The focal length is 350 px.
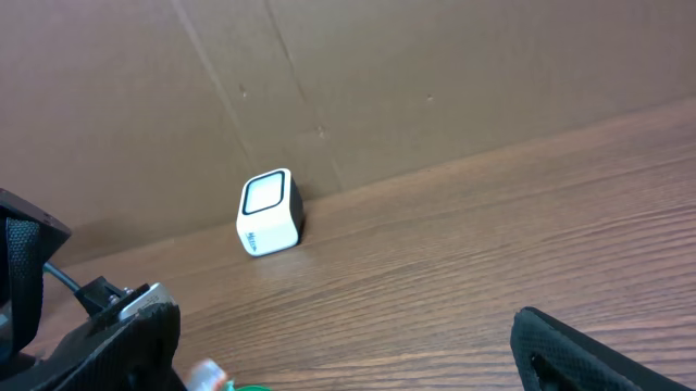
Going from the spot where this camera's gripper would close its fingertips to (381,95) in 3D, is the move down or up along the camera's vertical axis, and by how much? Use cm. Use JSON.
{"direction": "up", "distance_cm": 19.5}

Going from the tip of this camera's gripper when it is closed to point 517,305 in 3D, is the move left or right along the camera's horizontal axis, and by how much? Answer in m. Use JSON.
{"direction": "right", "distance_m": 0.149}

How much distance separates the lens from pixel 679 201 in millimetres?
343

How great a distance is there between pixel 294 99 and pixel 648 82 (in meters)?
0.530

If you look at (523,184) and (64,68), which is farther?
(64,68)

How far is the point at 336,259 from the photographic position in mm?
468

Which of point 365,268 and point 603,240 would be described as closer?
point 603,240

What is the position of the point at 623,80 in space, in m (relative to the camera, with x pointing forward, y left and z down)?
(0.506, -0.404, -0.164)

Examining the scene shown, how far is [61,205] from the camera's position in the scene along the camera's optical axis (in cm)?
80.0

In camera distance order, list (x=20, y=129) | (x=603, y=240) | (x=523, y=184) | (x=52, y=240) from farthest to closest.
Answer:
(x=20, y=129)
(x=523, y=184)
(x=603, y=240)
(x=52, y=240)

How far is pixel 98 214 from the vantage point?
794 mm

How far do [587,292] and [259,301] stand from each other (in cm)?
35.0

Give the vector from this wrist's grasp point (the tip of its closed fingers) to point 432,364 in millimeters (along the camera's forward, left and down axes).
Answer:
(190, -71, 103)

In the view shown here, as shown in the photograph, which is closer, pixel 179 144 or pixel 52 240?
pixel 52 240

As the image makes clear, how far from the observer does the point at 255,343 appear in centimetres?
37.9

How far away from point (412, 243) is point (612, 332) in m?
0.218

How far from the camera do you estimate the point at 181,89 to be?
24.34 inches

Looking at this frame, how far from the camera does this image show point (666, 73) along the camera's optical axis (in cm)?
49.4

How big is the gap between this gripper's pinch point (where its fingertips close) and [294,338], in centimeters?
30.0

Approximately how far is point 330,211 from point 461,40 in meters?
0.333

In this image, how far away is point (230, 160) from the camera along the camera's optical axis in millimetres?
670

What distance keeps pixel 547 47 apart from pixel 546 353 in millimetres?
547

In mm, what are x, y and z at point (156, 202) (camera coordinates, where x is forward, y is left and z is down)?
(748, 402, 18)

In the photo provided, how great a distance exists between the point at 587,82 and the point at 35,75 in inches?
37.28

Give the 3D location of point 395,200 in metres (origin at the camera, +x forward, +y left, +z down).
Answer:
(0.553, -0.079, 0.010)

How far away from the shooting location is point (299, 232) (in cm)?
57.1

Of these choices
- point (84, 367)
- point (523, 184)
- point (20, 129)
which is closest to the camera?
point (84, 367)
